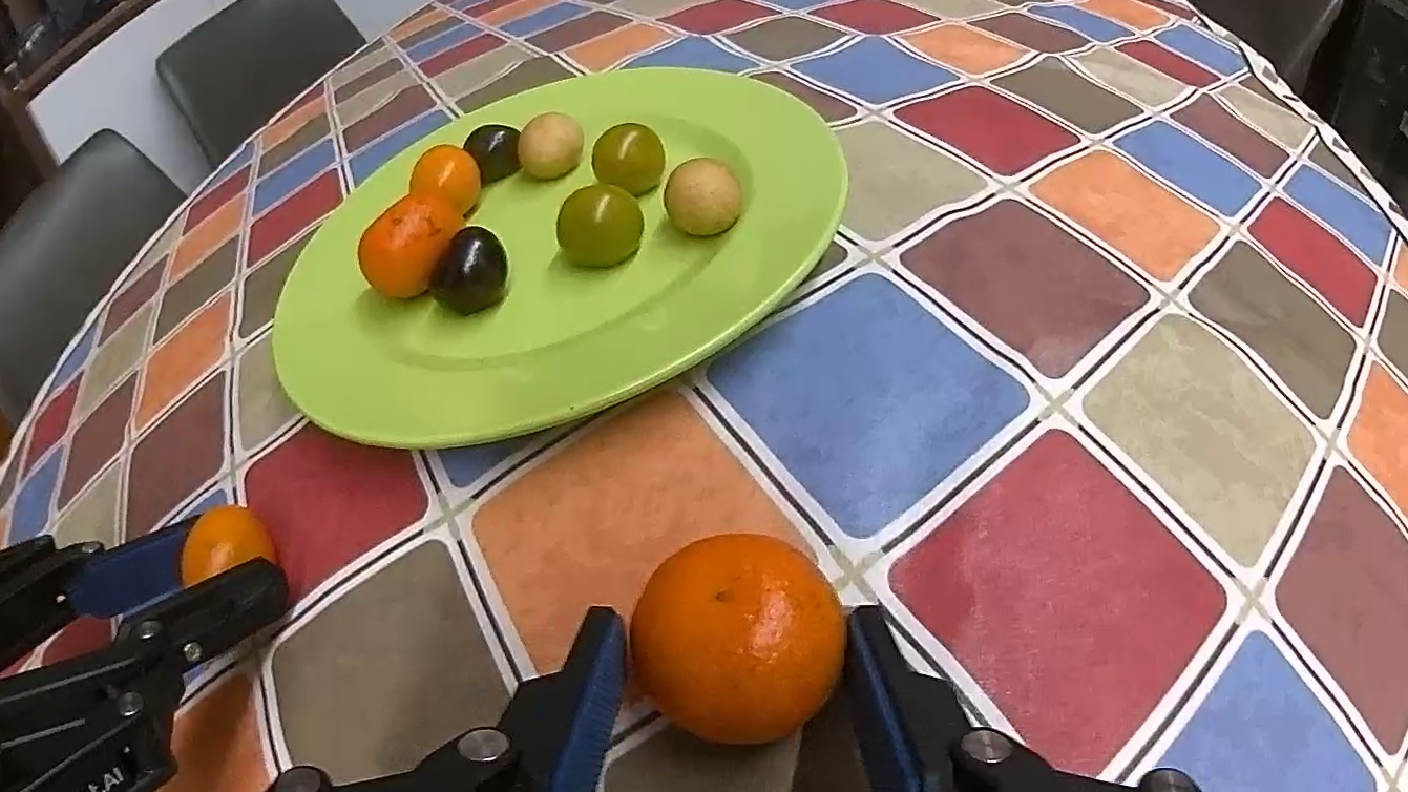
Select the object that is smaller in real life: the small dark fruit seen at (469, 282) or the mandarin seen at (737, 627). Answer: small dark fruit
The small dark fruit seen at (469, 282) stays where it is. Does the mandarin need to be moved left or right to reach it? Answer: left
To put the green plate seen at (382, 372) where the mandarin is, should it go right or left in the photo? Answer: right
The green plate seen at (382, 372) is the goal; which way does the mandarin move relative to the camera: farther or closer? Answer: farther
